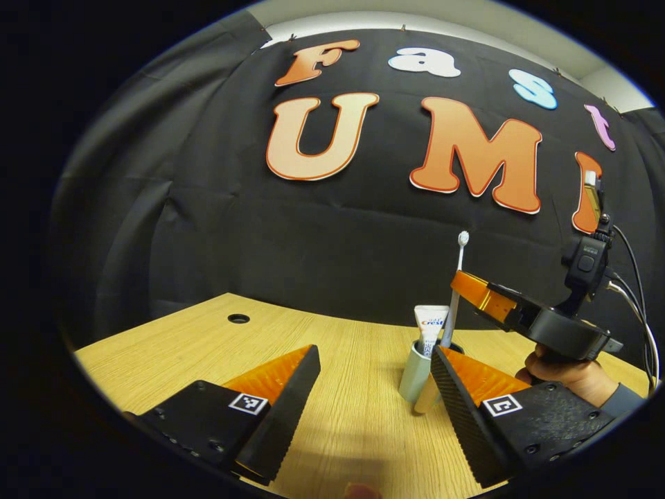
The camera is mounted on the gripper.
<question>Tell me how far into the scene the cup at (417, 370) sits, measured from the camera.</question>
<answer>about 24.1 centimetres</answer>
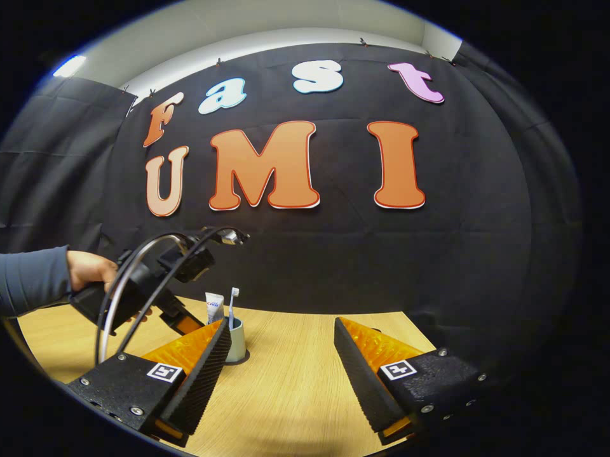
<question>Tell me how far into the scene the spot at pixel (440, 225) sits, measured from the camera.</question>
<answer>about 48.3 centimetres</answer>
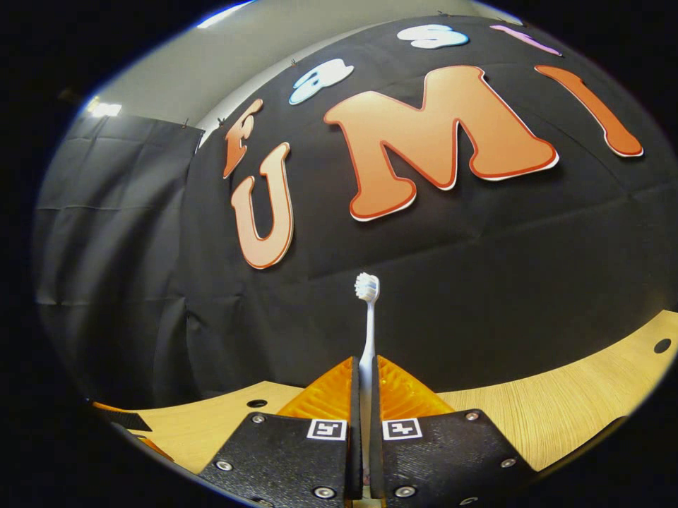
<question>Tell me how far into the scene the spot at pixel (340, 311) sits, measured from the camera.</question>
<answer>about 41.1 centimetres</answer>
